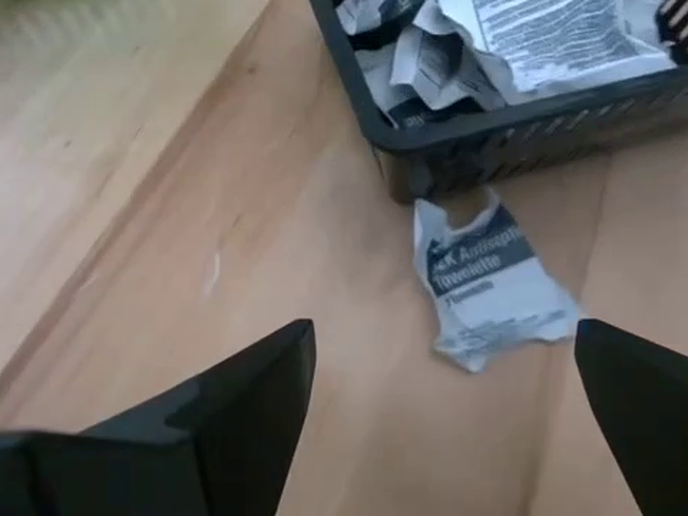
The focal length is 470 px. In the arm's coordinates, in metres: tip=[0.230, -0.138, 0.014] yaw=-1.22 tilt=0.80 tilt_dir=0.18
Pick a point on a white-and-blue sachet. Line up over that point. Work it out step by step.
White-and-blue sachet: at (492, 280)
Where the gripper would land: (433, 362)
Error right in the picture ~ 0.016 m
Error up in the picture ~ 0.023 m
Picture right, in the arm's axes = (cos(yaw), sin(yaw)) = (cos(-1.22), sin(-1.22)) = (0.344, -0.939)
Picture up, in the arm's axes = (-sin(yaw), cos(yaw)) = (0.939, 0.344)
Move = error right * picture right + error up * picture up = 0.016 * (0.344, -0.939) + 0.023 * (0.939, 0.344) = (0.027, -0.007) m
Goal = tip + move = (0.230, -0.138) + (0.027, -0.007) = (0.257, -0.145) m
Distance to move = sqrt(0.027**2 + (-0.007)**2) = 0.028 m
Already lined up (within 0.02 m)? 0.028 >= 0.02, so no
